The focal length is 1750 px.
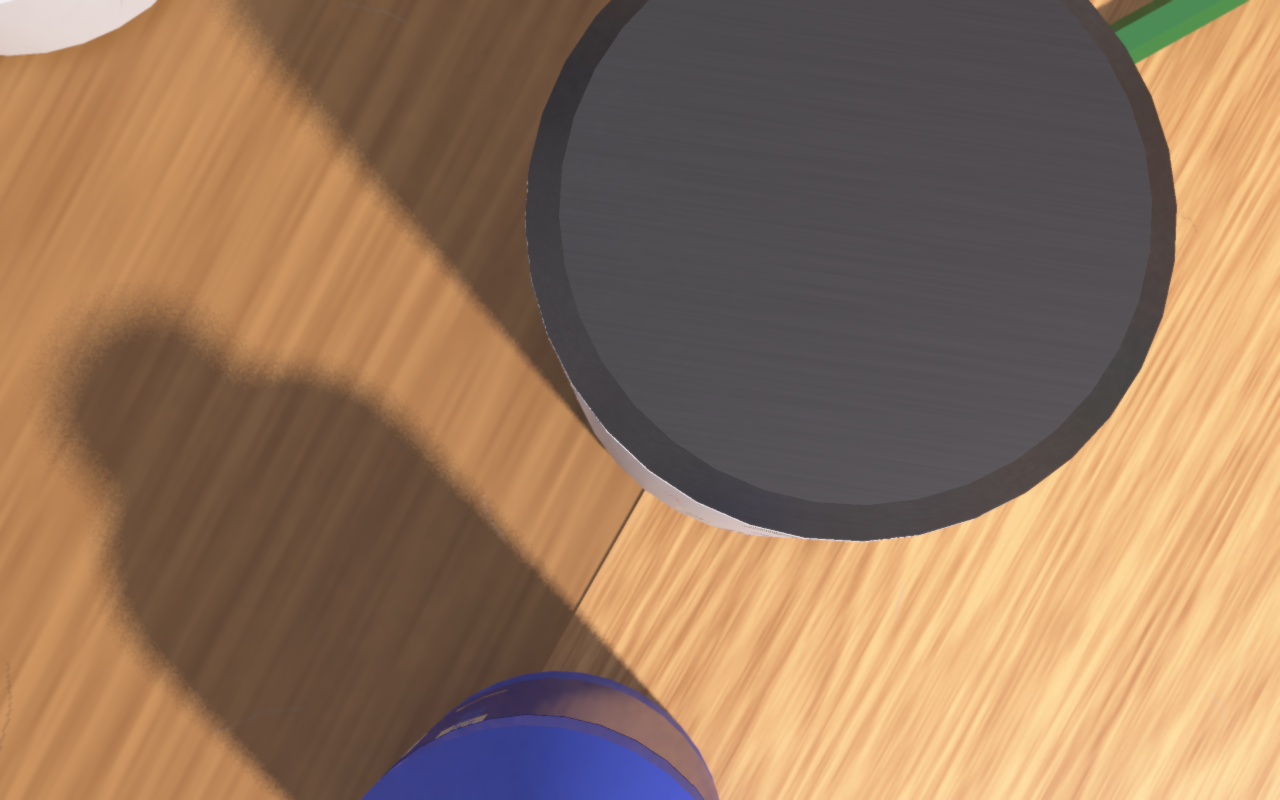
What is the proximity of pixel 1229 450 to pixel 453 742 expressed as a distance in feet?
0.51

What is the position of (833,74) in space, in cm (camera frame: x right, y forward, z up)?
(2.2, 19.5, 3.6)

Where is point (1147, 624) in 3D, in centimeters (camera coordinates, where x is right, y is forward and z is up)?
(8.7, 30.0, -3.9)

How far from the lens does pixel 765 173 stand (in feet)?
0.64

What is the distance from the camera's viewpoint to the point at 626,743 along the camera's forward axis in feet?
0.73

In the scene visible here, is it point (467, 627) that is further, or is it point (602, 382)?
point (467, 627)

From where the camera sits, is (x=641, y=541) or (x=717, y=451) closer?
(x=717, y=451)

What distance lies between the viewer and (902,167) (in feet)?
0.64

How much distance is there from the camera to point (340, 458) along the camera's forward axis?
11.93 inches

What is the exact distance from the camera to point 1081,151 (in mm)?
195

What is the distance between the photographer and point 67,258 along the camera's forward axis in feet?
1.00

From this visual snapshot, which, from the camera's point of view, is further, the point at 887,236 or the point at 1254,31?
the point at 1254,31

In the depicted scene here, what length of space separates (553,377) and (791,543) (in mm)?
50

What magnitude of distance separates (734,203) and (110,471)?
153 millimetres

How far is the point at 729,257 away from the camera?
0.19m

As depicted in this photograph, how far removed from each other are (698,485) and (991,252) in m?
0.04

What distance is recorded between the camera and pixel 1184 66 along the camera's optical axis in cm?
30.7

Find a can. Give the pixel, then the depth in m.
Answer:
(849, 251), 0.194 m
